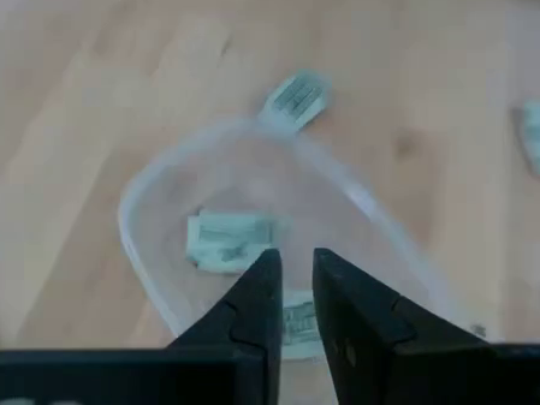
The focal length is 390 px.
gripper advance to level with the tub seen at (x=149, y=201) = 8.8 centimeters
the tub seen at (x=149, y=201) L-R distance from jaws = left by 6.6 centimeters
